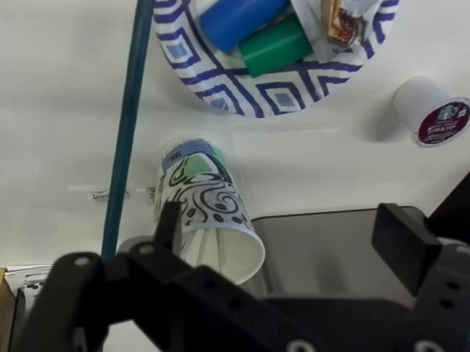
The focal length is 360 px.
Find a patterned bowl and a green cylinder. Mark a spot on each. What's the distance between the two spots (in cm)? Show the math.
Patterned bowl: at (285, 99), depth ≈ 26.4 cm
Green cylinder: at (275, 46), depth ≈ 24.2 cm
Difference across the image ≈ 3.3 cm
Depth difference = 26.4 − 24.2 = 2.2 cm
Total distance = √(difference across the image² + depth difference²) = √(3.3² + 2.2²) = 4.0 cm
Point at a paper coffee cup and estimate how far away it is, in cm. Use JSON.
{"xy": [211, 195], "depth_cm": 25.0}
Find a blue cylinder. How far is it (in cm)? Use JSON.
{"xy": [236, 22], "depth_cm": 22.8}
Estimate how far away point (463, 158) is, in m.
0.38
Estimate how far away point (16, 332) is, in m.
0.44
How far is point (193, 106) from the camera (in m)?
0.29
